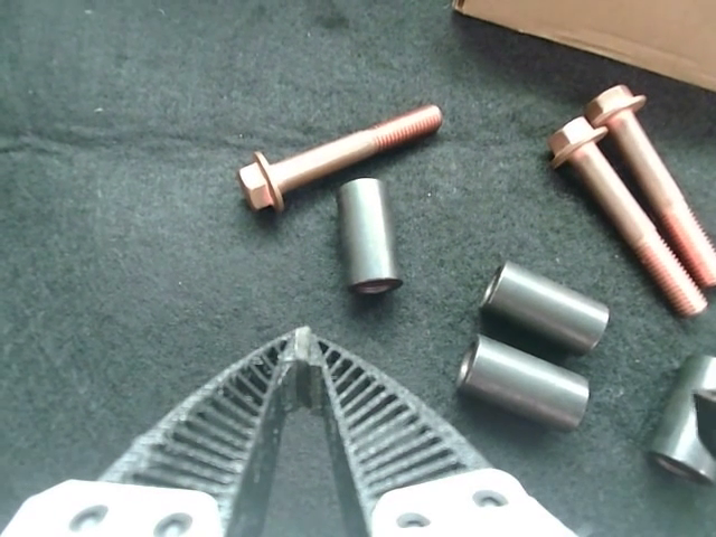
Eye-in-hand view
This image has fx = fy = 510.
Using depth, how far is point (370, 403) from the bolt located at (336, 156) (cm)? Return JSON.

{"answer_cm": 9.4}

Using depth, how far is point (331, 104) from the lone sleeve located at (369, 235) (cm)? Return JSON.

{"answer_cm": 5.6}

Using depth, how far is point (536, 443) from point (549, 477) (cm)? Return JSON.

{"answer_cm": 1.0}

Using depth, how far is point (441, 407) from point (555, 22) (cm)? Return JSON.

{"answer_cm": 14.5}

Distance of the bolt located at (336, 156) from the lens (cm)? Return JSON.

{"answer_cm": 17.1}

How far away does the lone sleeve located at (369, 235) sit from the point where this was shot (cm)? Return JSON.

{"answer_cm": 15.8}

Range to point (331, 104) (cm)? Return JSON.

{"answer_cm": 18.3}

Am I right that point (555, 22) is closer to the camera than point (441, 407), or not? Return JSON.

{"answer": false}

